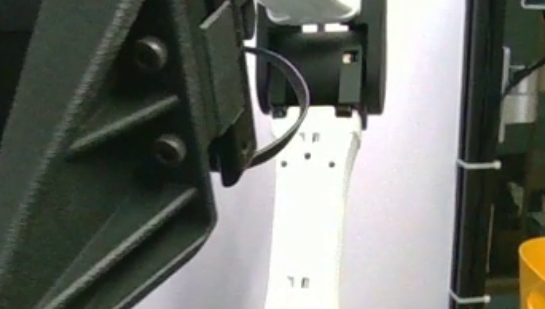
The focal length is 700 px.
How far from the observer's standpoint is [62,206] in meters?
0.120

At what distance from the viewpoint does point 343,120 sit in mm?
505

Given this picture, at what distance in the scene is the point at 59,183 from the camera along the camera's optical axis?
118mm

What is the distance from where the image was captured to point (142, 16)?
0.130m

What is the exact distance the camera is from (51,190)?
0.382ft

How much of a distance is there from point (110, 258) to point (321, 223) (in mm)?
363

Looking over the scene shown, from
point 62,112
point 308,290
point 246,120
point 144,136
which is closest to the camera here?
point 62,112

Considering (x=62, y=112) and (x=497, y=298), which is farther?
(x=497, y=298)

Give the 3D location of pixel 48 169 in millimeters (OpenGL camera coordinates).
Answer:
(-38, -3, -114)

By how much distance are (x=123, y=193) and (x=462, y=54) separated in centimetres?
68.9

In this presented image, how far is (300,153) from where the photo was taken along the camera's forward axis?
50.2cm

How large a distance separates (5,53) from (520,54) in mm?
699

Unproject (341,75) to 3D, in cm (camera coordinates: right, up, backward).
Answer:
(4.7, 5.4, -50.5)

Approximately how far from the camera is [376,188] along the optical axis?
0.801 meters

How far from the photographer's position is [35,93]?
0.385 feet

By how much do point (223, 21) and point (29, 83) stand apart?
5.0 cm

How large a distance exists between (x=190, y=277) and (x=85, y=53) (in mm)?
691

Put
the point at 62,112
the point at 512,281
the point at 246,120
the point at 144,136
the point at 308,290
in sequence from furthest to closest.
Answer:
the point at 512,281
the point at 308,290
the point at 246,120
the point at 144,136
the point at 62,112

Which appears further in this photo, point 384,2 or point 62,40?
point 384,2

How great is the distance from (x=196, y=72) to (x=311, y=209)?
353mm

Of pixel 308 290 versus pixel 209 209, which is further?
pixel 308 290

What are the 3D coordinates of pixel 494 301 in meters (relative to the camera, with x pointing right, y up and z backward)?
(0.261, -0.176, -0.844)

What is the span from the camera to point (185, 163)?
0.484ft
